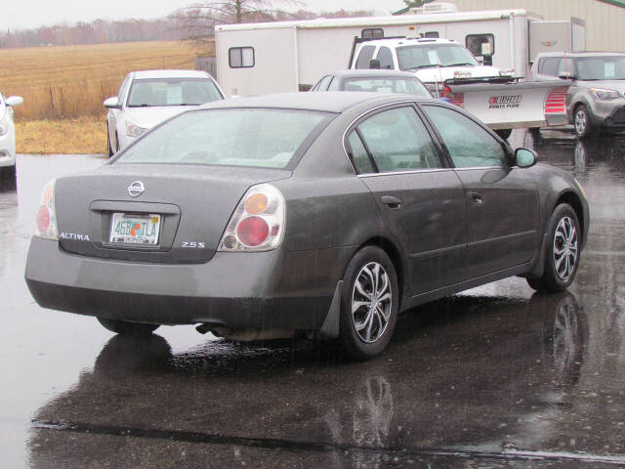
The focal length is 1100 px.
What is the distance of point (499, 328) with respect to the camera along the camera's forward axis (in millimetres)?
6738

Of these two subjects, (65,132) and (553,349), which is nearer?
(553,349)

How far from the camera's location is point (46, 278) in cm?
582

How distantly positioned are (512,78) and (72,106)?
62.8 feet

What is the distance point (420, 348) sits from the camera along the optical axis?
20.6ft

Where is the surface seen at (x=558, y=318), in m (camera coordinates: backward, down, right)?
(-7.00, 0.53, 1.56)

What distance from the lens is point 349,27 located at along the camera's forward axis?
2741 cm

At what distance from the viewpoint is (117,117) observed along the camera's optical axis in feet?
59.2

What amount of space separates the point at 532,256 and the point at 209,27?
4872cm

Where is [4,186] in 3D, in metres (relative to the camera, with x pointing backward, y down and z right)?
(-15.85, -0.70, -4.44)

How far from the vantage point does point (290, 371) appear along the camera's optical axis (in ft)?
19.0

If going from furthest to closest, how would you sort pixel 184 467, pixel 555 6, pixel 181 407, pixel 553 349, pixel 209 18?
1. pixel 209 18
2. pixel 555 6
3. pixel 553 349
4. pixel 181 407
5. pixel 184 467

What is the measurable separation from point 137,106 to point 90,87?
35.2 meters

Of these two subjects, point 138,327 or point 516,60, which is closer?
point 138,327

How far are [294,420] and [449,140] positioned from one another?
268cm

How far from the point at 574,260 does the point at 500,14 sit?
19548mm

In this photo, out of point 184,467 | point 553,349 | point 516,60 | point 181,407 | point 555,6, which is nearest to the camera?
point 184,467

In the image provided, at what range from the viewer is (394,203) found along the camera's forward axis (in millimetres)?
6148

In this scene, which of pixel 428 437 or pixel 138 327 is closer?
pixel 428 437

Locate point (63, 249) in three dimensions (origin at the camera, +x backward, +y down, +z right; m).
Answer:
(-5.84, 0.08, -1.32)

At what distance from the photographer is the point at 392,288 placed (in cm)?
612

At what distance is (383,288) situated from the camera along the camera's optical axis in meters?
6.07

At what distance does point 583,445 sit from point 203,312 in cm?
193
